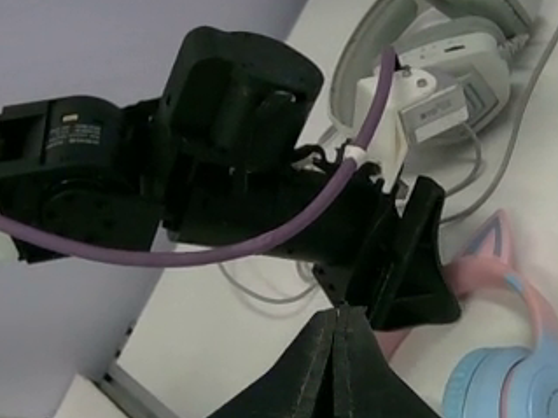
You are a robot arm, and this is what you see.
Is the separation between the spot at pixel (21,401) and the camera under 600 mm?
No

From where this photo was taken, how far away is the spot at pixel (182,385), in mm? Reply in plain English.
About 695 mm from the camera.

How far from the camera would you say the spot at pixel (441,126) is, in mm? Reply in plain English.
416 mm from the camera.

